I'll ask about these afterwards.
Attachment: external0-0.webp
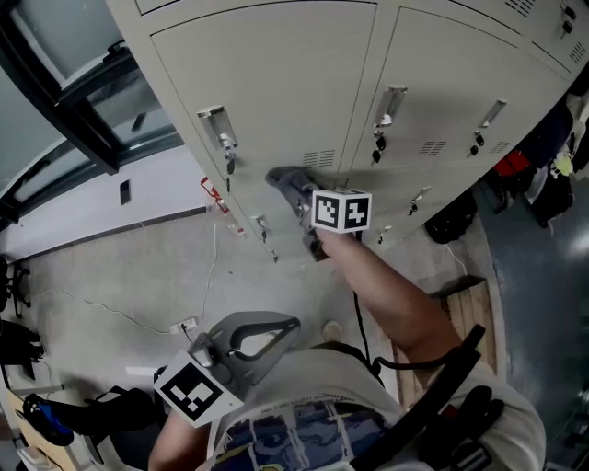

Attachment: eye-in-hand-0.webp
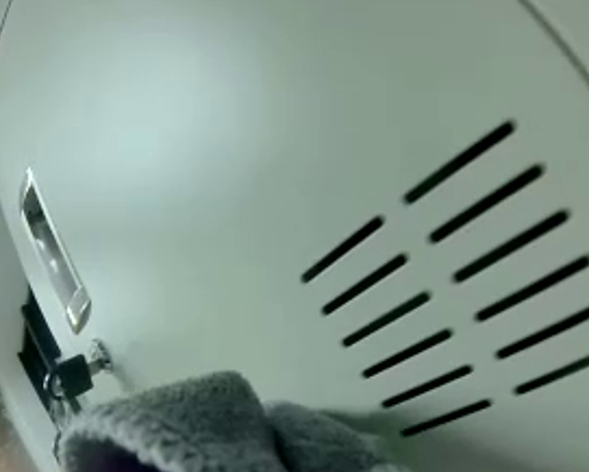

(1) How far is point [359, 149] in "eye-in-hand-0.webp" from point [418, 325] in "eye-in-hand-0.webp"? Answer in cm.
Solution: About 4.4 cm, straight-line.
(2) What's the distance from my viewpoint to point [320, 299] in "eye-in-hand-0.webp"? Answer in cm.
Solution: About 8.7 cm.
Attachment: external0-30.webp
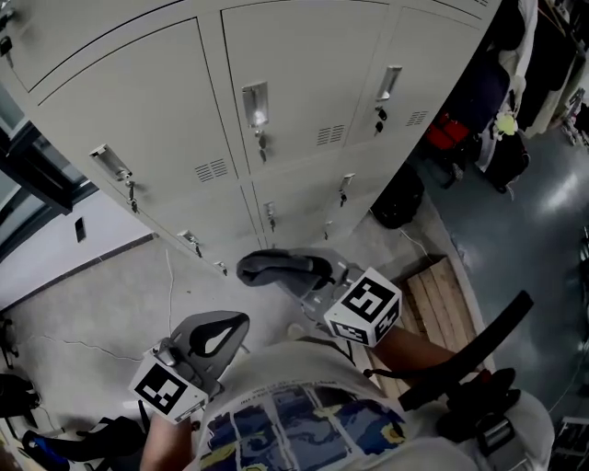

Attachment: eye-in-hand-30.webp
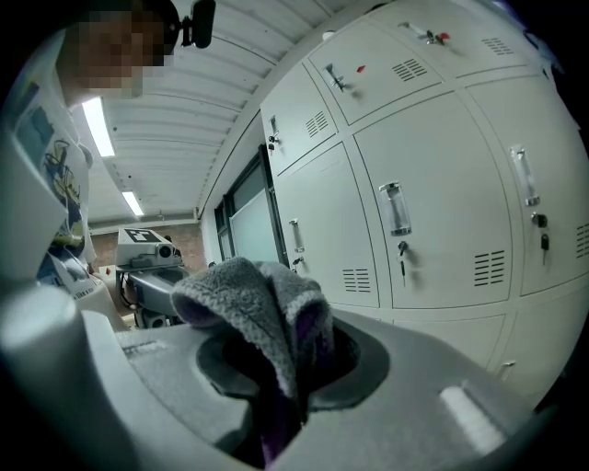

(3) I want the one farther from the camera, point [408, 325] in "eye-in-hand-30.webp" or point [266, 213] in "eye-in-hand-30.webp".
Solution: Point [266, 213] in "eye-in-hand-30.webp", it's more distant.
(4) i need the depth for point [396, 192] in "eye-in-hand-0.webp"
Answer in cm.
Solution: I'd say 7.4 cm.
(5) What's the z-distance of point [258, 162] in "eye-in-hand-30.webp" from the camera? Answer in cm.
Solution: Roughly 204.1 cm.
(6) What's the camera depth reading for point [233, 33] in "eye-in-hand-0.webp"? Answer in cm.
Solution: Roughly 9.5 cm from the viewpoint.
